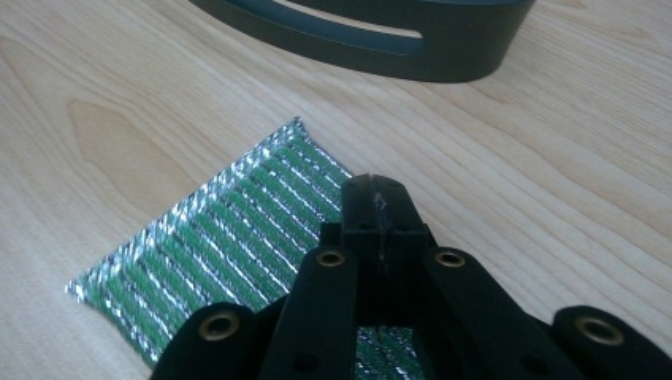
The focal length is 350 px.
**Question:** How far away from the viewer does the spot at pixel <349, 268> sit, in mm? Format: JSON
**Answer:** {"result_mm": 71}

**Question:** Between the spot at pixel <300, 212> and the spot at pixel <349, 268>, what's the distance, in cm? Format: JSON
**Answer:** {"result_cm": 5.8}

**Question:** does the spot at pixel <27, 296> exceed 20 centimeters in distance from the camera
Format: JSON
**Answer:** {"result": false}

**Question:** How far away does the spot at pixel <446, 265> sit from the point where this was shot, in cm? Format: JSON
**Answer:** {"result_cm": 7.1}

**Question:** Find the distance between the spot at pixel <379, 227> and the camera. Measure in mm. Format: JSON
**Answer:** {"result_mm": 82}

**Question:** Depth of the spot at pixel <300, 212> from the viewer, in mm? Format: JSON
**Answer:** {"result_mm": 126}

